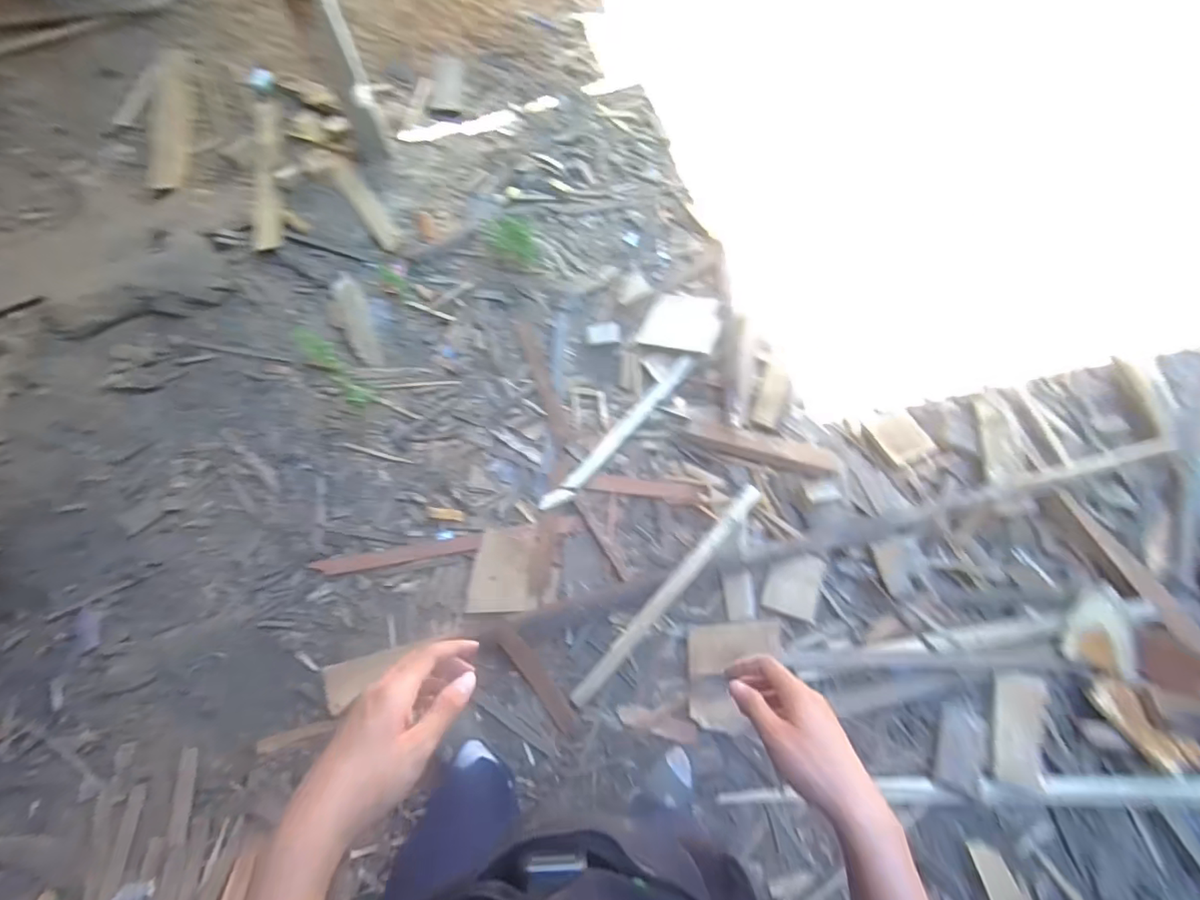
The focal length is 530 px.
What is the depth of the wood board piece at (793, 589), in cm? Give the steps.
Endpoints: (811, 554), (794, 620)
Physical size ~ 18.0 cm
Apparent size = sqrt((811 - 794)**2 + (620 - 554)**2) = 68 px
Depth = focal length * physical size / apparent size = 530 * 18.0 / 68 = 140.3 cm
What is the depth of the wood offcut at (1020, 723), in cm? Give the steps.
Endpoints: (1023, 673), (1015, 784)
Physical size ~ 27.7 cm
Apparent size = sqrt((1023 - 1015)**2 + (784 - 673)**2) = 111 px
Depth = focal length * physical size / apparent size = 530 * 27.7 / 111 = 132.3 cm
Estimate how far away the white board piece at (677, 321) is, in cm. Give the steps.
Endpoints: (638, 327), (722, 327)
Physical size ~ 27.5 cm
Apparent size = 722 - 638 = 84 px
Depth = focal length * physical size / apparent size = 530 * 27.5 / 84 = 173.5 cm
